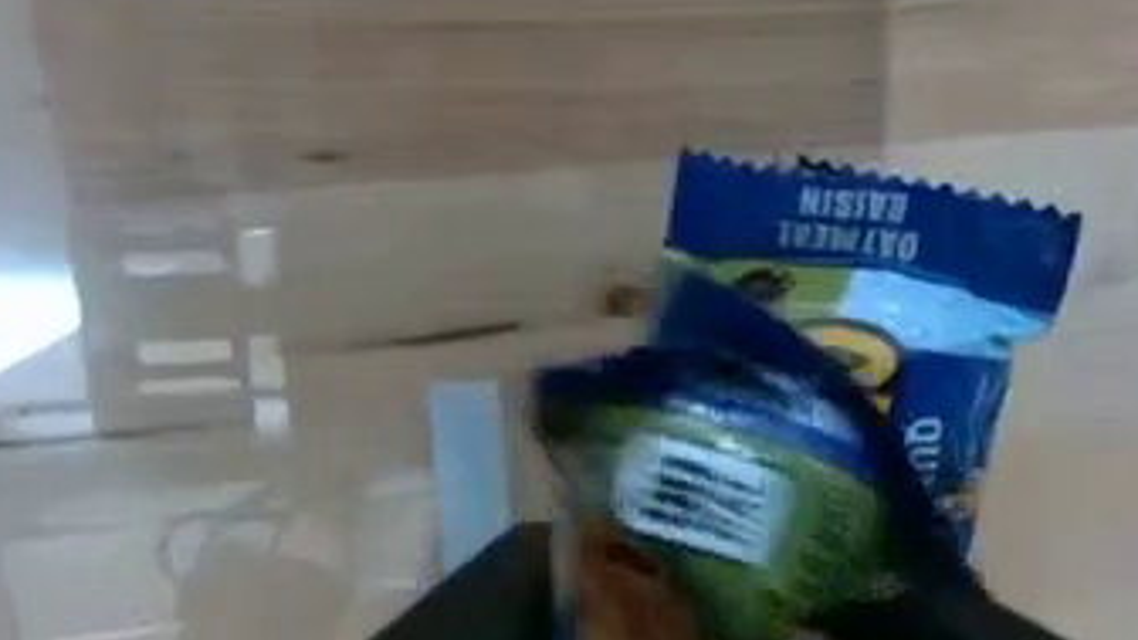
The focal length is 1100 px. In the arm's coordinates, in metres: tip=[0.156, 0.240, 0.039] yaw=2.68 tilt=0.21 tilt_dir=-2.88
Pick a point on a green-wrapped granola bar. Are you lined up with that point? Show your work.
Green-wrapped granola bar: pixel (692, 628)
Spot straight below the gripper: (714, 585)
Gap right in the picture ≈ -0.008 m
Gap up in the picture ≈ 0.006 m, after correcting for the viewing angle (in raw pixels, the point is below the landing spot)
Picture right, in the arm's axes = (cos(yaw), sin(yaw)) = (cos(2.68), sin(2.68)) = (-0.895, 0.445)
Picture up, in the arm's axes = (-sin(yaw), cos(yaw)) = (-0.445, -0.895)
Move = gap right × picture right + gap up × picture up = -0.008 × (-0.895, 0.445) + 0.006 × (-0.445, -0.895) = (0.004, -0.009) m
New position = tip + move = (0.156, 0.240) + (0.004, -0.009) = (0.160, 0.231) m
Length of the move = √(0.004² + (-0.009)²) = 0.010 m
Lined up (within 0.02 m)? 0.010 < 0.02, so yes
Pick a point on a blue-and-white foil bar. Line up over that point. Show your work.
Blue-and-white foil bar: pixel (895, 299)
Spot straight below the gripper: (714, 585)
Gap right in the picture ≈ 0.009 m
Gap up in the picture ≈ 0.031 m
Picture right, in the arm's axes = (cos(yaw), sin(yaw)) = (cos(2.68), sin(2.68)) = (-0.895, 0.445)
Picture up, in the arm's axes = (-sin(yaw), cos(yaw)) = (-0.445, -0.895)
Move = gap right × picture right + gap up × picture up = 0.009 × (-0.895, 0.445) + 0.031 × (-0.445, -0.895) = (-0.022, -0.024) m
New position = tip + move = (0.156, 0.240) + (-0.022, -0.024) = (0.134, 0.216) m
Length of the move = √((-0.022)² + (-0.024)²) = 0.033 m
Already lined up (within 0.02 m)? 0.033 ≥ 0.02, so no
